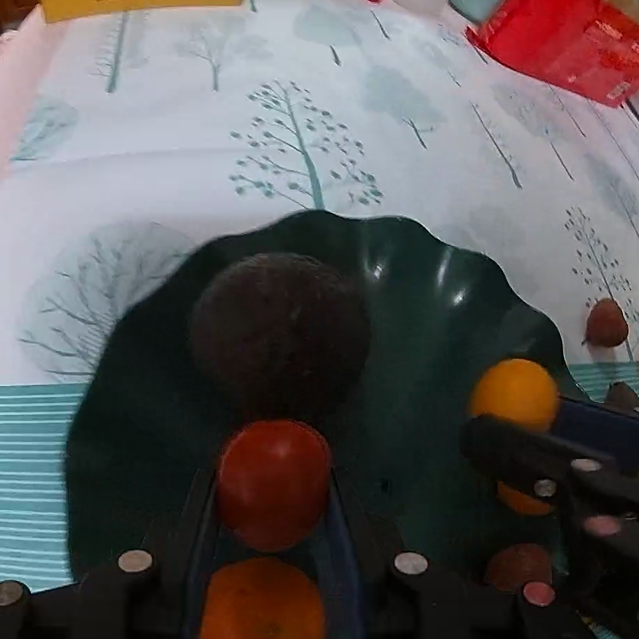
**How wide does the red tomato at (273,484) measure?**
Around 2.8 centimetres across.

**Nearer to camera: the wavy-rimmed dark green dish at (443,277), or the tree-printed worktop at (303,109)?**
The closer one is the wavy-rimmed dark green dish.

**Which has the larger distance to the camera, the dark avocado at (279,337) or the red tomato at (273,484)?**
The dark avocado is the more distant one.

